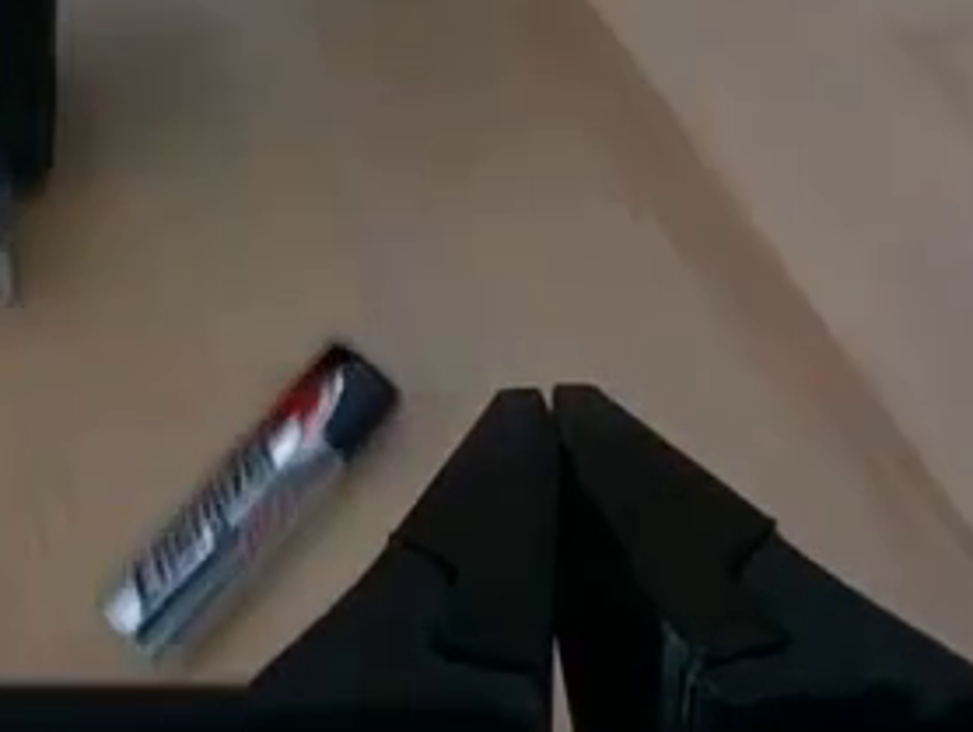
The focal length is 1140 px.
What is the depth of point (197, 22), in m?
0.213
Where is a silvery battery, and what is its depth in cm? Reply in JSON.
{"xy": [288, 460], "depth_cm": 15.8}
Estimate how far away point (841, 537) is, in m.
0.160
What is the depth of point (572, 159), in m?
0.195
